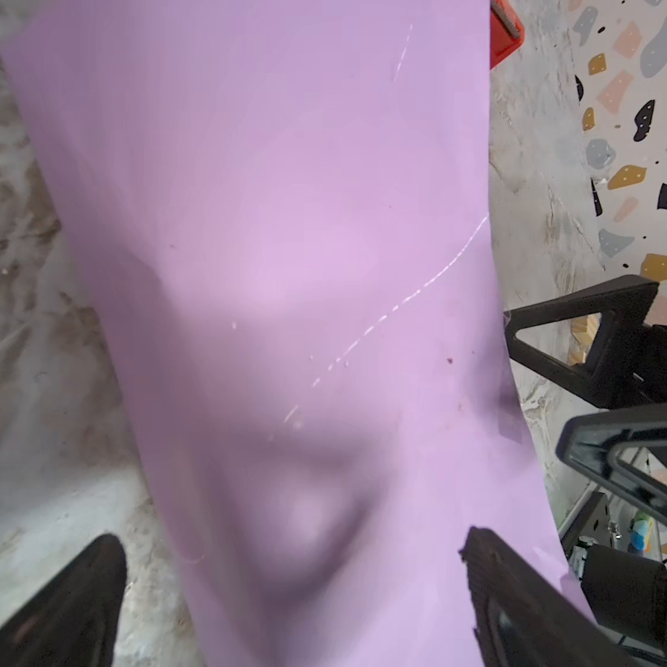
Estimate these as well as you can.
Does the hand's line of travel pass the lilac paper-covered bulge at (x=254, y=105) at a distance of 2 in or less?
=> nope
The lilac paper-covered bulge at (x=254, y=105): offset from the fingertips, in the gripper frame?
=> left: 0.3 in, then up: 3.6 in, then forward: 1.5 in
